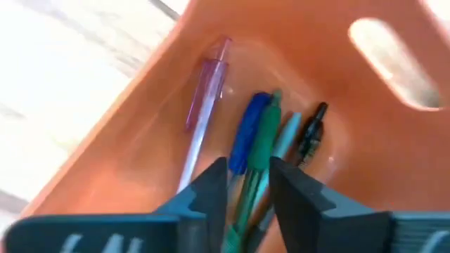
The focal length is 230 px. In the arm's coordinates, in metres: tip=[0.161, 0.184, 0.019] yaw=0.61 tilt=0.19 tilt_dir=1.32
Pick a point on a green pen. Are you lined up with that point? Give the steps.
Green pen: pixel (267, 130)
Spot straight below the gripper: (240, 147)
Error right in the image ≈ 0.016 m
Error up in the image ≈ 0.011 m
Image right, in the arm's axes = (cos(yaw), sin(yaw)) = (cos(0.61), sin(0.61)) = (0.820, 0.573)
Image up, in the arm's axes = (-sin(yaw), cos(yaw)) = (-0.573, 0.820)
Move = error right * image right + error up * image up = 0.016 * (0.820, 0.573) + 0.011 * (-0.573, 0.820) = (0.007, 0.018) m
Target = tip + move = (0.161, 0.184) + (0.007, 0.018) = (0.168, 0.202) m
Distance to move = sqrt(0.007^2 + 0.018^2) = 0.019 m
Lined up (within 0.02 m)? 0.019 < 0.02, so yes
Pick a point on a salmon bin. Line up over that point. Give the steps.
Salmon bin: pixel (140, 161)
Spot straight below the gripper: (240, 147)
Error right in the image ≈ -0.058 m
Error up in the image ≈ -0.008 m
Image right, in the arm's axes = (cos(yaw), sin(yaw)) = (cos(0.61), sin(0.61)) = (0.820, 0.573)
Image up, in the arm's axes = (-sin(yaw), cos(yaw)) = (-0.573, 0.820)
Move = error right * image right + error up * image up = -0.058 * (0.820, 0.573) + (-0.008) * (-0.573, 0.820) = (-0.043, -0.040) m
Target = tip + move = (0.161, 0.184) + (-0.043, -0.040) = (0.118, 0.144) m
Distance to move = sqrt((-0.043)^2 + (-0.040)^2) = 0.059 m
Lined up before moving (within 0.02 m)? 0.059 >= 0.02, so no
